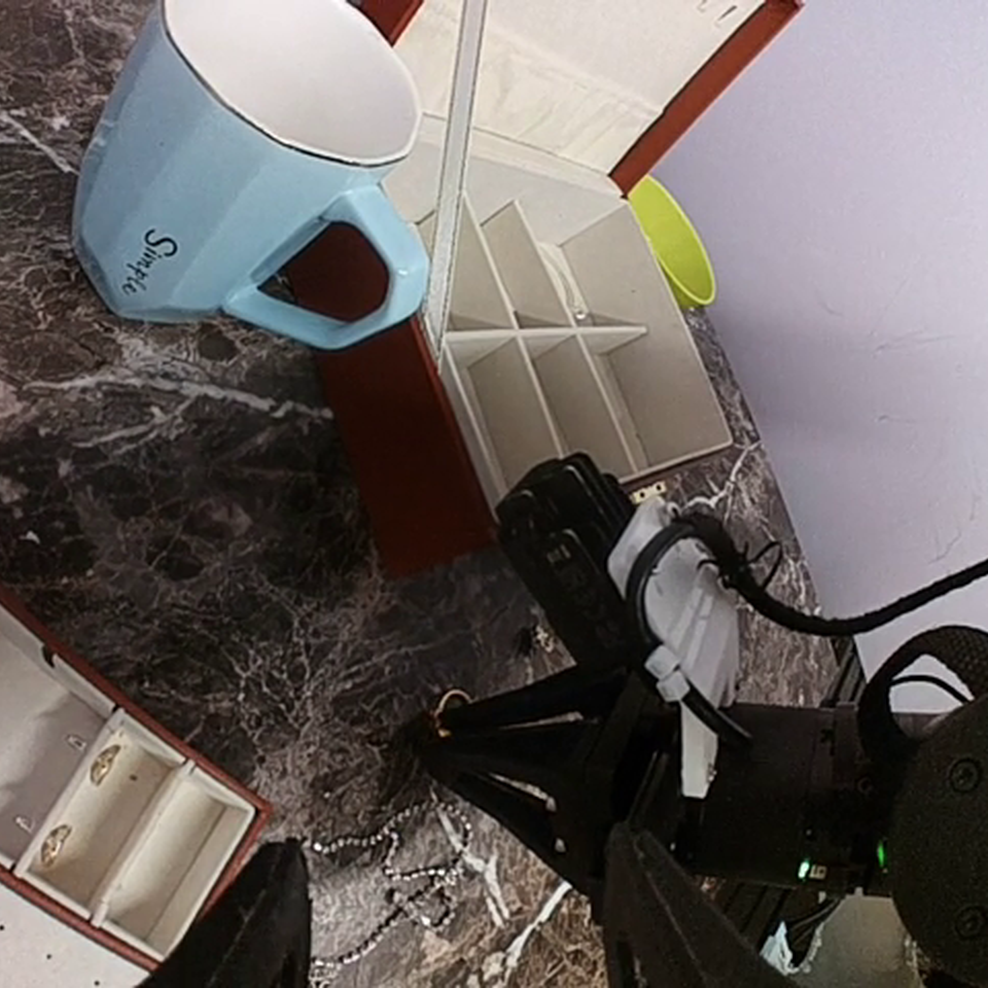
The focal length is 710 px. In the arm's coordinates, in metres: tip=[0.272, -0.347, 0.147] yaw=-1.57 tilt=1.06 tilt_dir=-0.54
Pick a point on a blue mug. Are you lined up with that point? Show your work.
Blue mug: pixel (274, 97)
Spot straight below the gripper: (156, 823)
Error right in the image ≈ -0.029 m, after correcting for the viewing angle (in raw pixels, the point is right of the landing spot)
Error up in the image ≈ 0.201 m
Image right, in the arm's axes = (cos(yaw), sin(yaw)) = (cos(-1.57), sin(-1.57)) = (0.001, -1.000)
Image up, in the arm's axes = (-sin(yaw), cos(yaw)) = (1.000, 0.001)
Move = error right * image right + error up * image up = -0.029 * (0.001, -1.000) + 0.201 * (1.000, 0.001) = (0.201, 0.029) m
New position = tip + move = (0.272, -0.347) + (0.201, 0.029) = (0.473, -0.318) m
Distance to move = sqrt(0.201^2 + 0.029^2) = 0.203 m
Lined up (within 0.02 m)? 0.203 >= 0.02, so no
